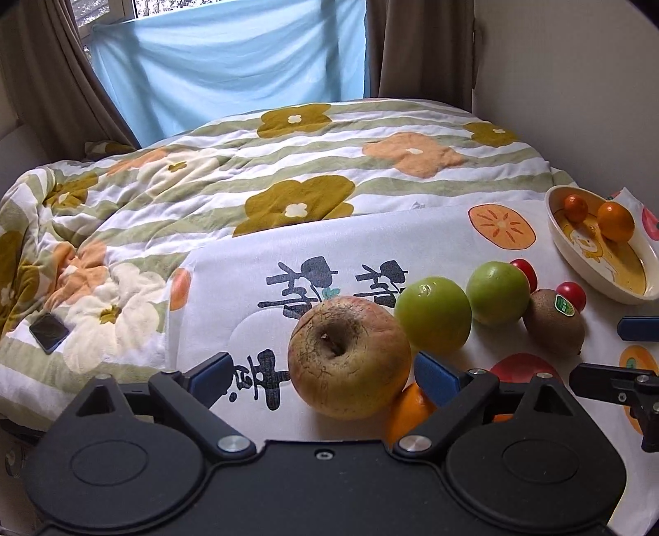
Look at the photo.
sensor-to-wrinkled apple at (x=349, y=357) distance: 155 millimetres
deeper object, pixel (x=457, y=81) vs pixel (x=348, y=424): Pixel (x=457, y=81)
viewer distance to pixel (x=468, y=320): 198 millimetres
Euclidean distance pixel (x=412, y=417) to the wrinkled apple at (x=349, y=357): 46 millimetres
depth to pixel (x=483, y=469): 49 millimetres
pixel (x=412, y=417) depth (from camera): 141 millimetres
